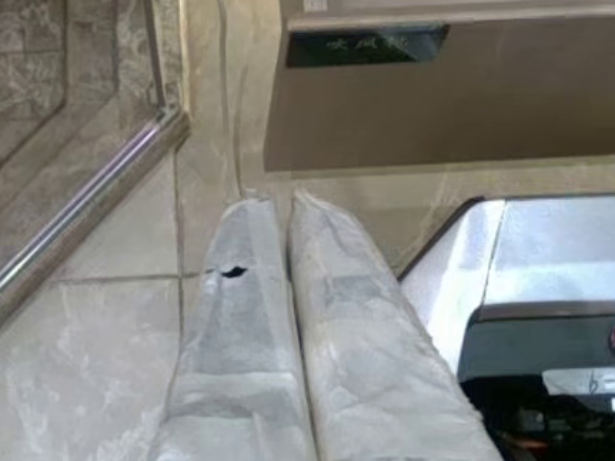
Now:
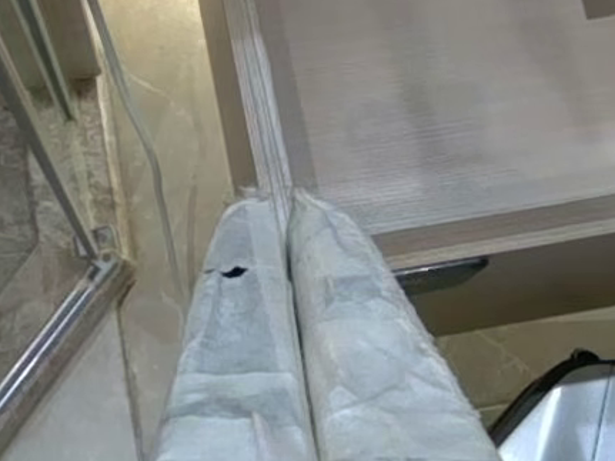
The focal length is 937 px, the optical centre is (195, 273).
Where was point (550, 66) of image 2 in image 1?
out of view
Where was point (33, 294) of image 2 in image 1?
[110, 129]
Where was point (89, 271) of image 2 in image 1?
[156, 116]
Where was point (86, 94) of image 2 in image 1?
out of view
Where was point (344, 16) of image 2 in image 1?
out of view
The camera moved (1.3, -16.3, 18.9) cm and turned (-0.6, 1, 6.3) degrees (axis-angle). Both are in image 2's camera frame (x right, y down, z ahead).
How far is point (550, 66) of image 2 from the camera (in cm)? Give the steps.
Same point in image 1: out of view, so can't triangulate
Depth ≈ 59.2 cm
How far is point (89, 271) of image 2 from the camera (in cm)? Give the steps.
Same point in image 1: (156, 116)
Lens distortion: small
Without the rotation = (156, 116) rotated by (0.6, -1, -6.3) degrees = (122, 112)
Parallax in y = 112 − 271 = -159 px
Pixels from centre = 112 − 273 = -161 px
Depth = (focal length × move down − pixels from centre × move ahead) / parallax = (937 × (-16.3) − (-161) × 18.9) / (-159) = (-15273.1 − (-3042.9)) / (-159) = -12230.2 / (-159) = 76.9 cm
